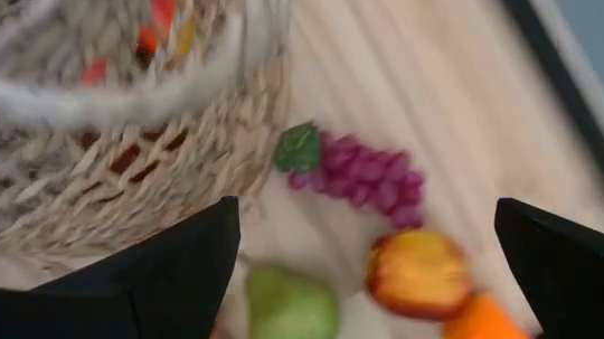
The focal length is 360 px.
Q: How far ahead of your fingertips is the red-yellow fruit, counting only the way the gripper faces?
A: 13.6 centimeters
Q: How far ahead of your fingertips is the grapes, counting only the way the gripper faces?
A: 18.4 centimeters
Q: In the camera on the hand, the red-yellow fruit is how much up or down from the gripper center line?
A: down: 13.7 centimeters
